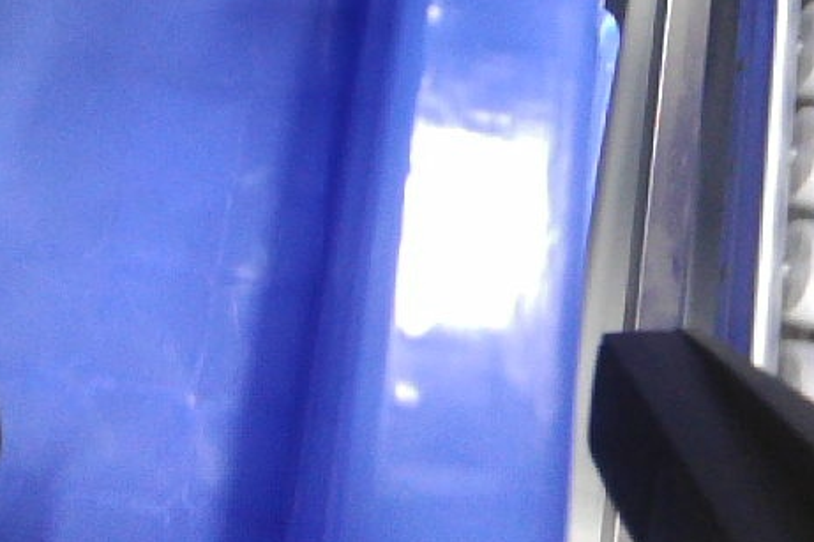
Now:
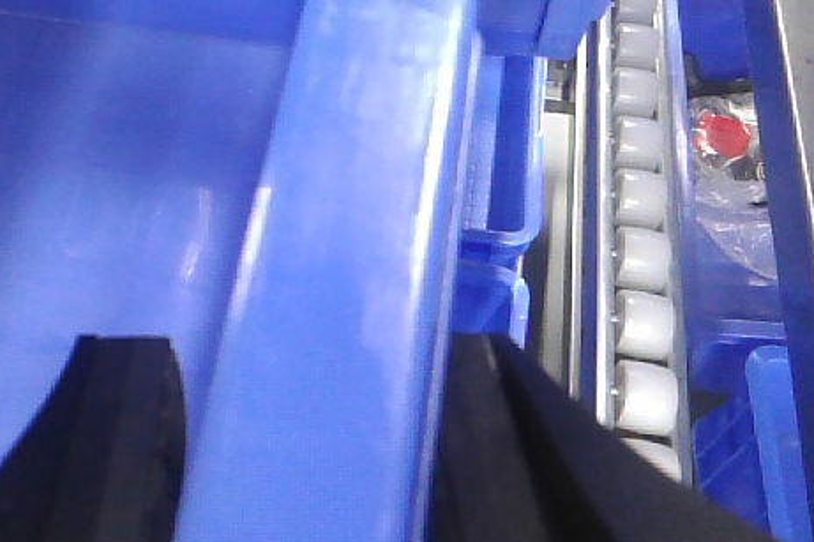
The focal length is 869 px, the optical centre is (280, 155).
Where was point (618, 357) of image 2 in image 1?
[789, 208]
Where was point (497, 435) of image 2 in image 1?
on the gripper
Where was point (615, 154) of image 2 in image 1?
out of view
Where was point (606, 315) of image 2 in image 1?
[776, 146]
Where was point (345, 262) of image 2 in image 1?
moved
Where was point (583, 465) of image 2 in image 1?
on the gripper
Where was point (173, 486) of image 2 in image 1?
on the gripper
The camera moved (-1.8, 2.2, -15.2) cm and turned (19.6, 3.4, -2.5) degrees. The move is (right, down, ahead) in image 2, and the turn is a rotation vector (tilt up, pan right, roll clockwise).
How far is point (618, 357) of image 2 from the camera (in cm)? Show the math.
Same point in image 1: (789, 208)
Lens distortion: small
Corrected for the turn = (789, 208) rotated by (-19.6, -3.4, 2.5) degrees = (753, 541)
Parallax in y = 541 − 357 = 184 px
Pixels from centre = 541 − 155 = 386 px
Depth = (focal length × move down − pixels from centre × move ahead) / parallax = (869 × 2.2 − 386 × (-15.2)) / 184 = (1911.8 − (-5867.2)) / 184 = 7779 / 184 = 42.3 cm
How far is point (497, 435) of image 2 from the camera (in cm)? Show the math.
Same point in image 1: it moves with the camera, so can't triangulate
Depth by eye ≈ 9.3 cm
